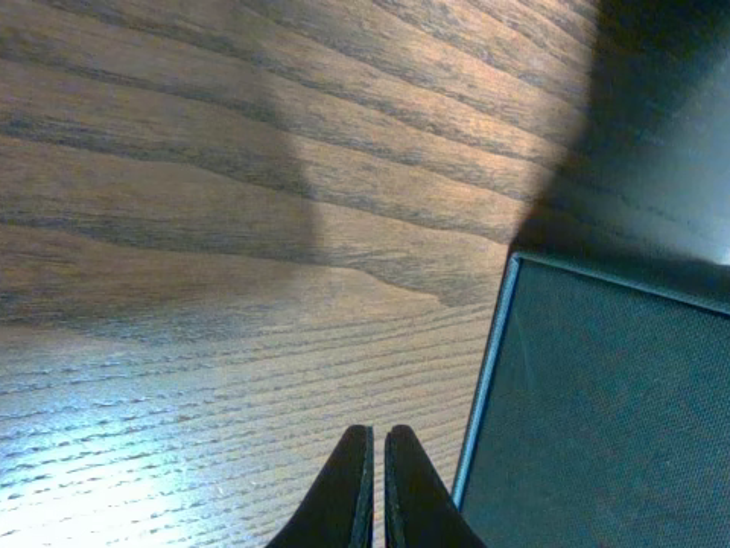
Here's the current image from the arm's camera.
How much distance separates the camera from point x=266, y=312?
The depth is 11.5 cm.
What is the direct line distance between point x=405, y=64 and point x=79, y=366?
About 9.7 cm.
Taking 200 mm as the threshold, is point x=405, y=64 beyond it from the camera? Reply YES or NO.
NO
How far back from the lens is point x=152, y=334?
It's 10.1 cm away.
